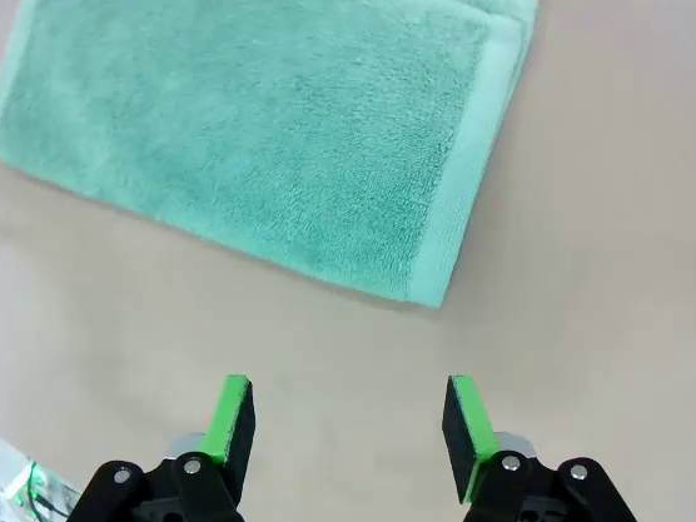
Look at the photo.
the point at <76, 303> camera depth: 297 millimeters.
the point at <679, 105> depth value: 198 millimeters.
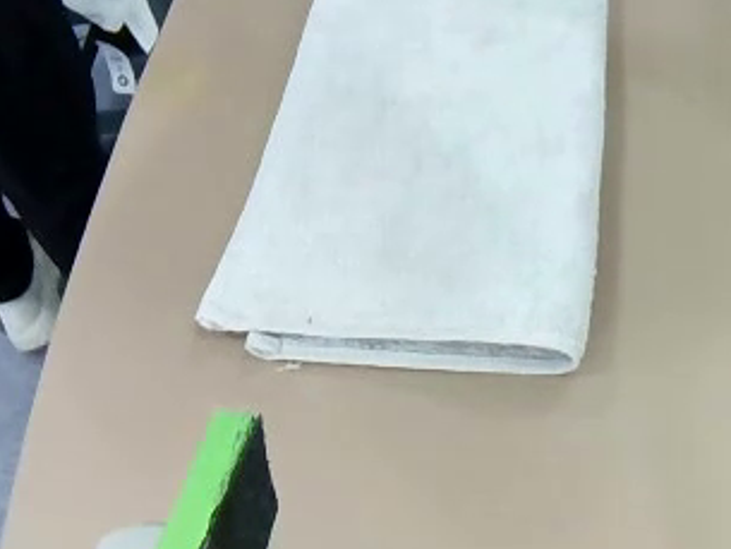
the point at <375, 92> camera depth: 461 millimeters.
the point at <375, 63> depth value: 472 millimeters.
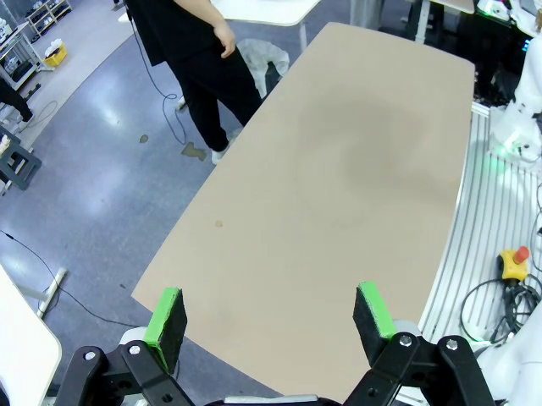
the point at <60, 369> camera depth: 1439 millimeters.
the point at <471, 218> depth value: 764 millimeters.
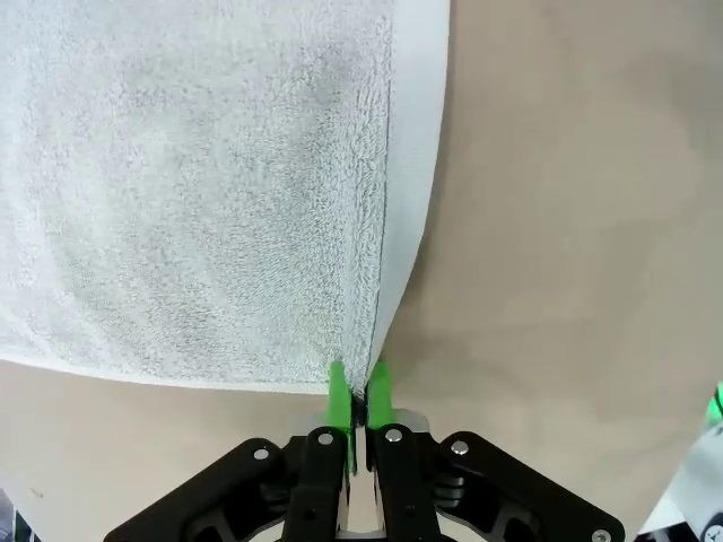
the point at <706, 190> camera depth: 117 millimeters.
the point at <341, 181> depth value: 133 millimeters.
